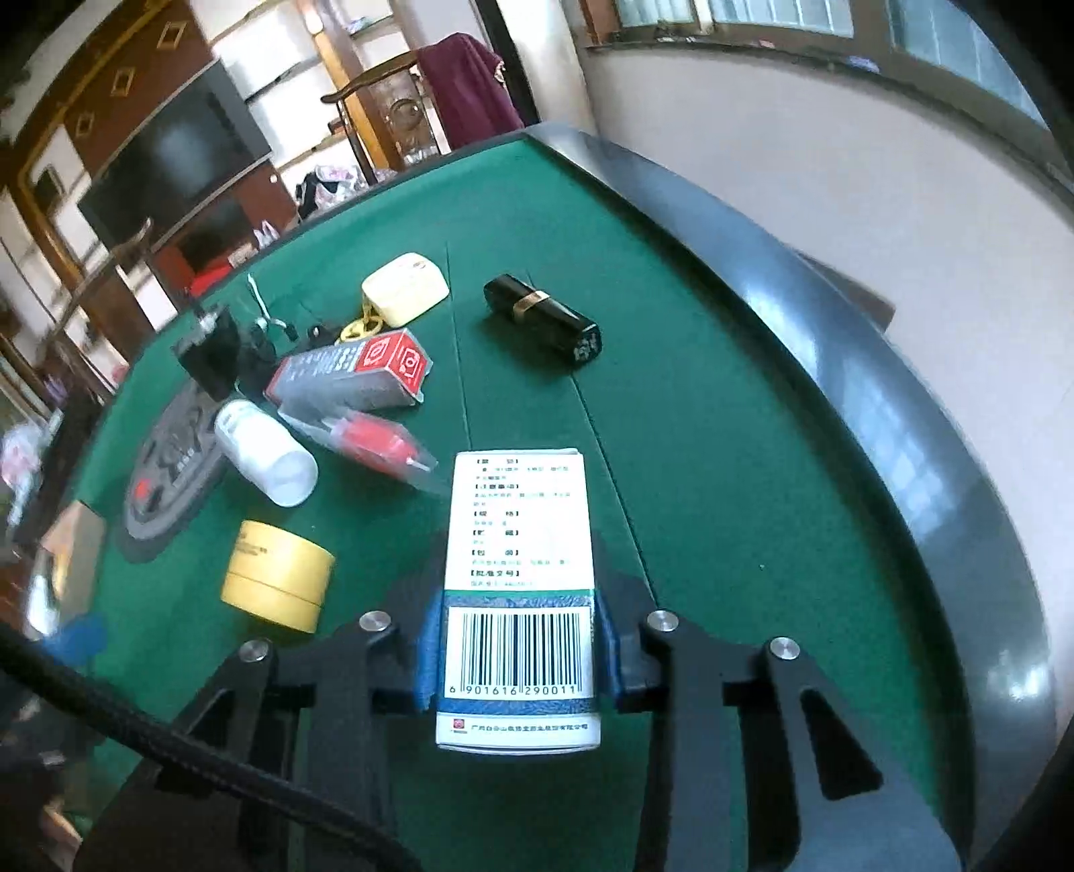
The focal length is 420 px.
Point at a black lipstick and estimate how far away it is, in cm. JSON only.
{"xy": [542, 320], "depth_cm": 17.7}
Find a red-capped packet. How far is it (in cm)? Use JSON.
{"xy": [366, 440], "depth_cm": 15.9}
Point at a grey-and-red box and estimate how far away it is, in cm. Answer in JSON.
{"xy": [350, 374], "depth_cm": 18.1}
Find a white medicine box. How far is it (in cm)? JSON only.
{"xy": [519, 571], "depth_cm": 9.5}
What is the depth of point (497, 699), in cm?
7.8
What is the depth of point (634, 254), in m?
0.211
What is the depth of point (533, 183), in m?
0.322
